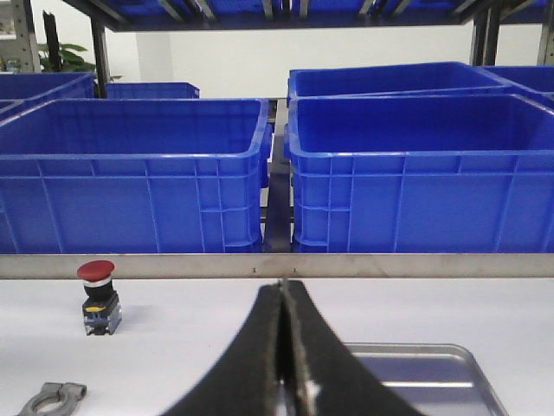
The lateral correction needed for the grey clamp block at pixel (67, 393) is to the left.
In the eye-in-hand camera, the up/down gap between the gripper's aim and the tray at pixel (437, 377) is 9 in down.
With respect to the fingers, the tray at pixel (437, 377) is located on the right.
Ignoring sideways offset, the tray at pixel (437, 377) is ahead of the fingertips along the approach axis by 9 in.
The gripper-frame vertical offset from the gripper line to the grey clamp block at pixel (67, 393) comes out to 9 in down.
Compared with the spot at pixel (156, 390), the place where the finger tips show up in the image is higher.
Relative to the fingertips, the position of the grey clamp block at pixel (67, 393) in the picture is lower.
